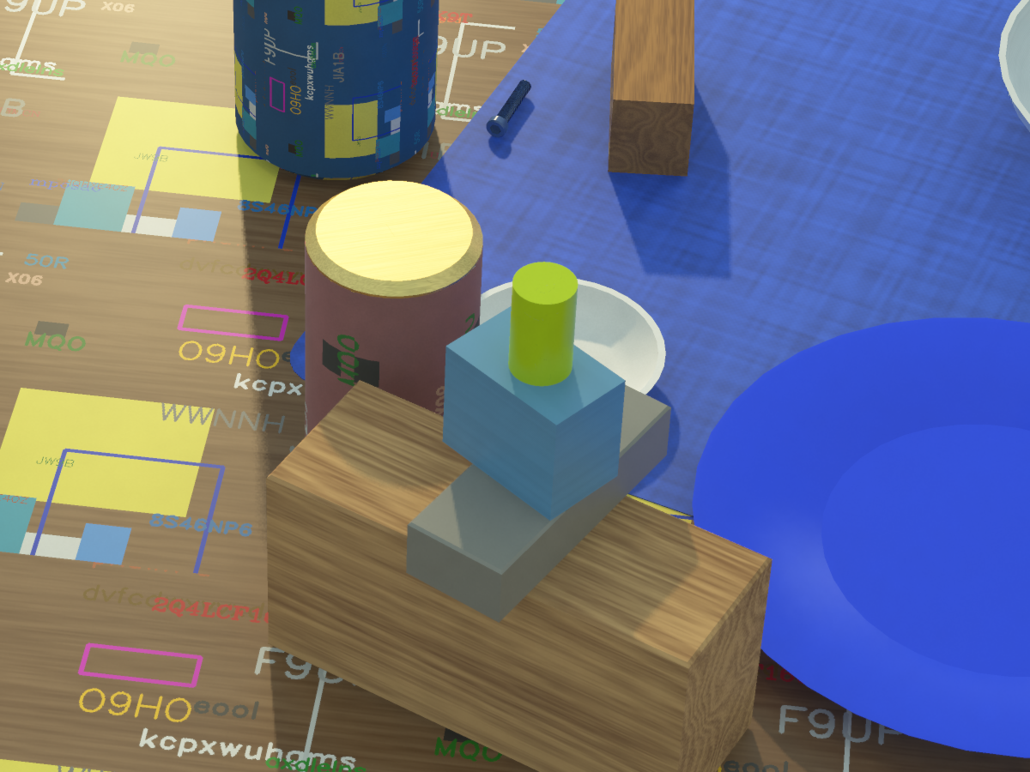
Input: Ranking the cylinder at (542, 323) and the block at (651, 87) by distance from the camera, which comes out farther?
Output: block
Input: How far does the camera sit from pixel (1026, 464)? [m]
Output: 1.34
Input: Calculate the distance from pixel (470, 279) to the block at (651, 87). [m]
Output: 0.24
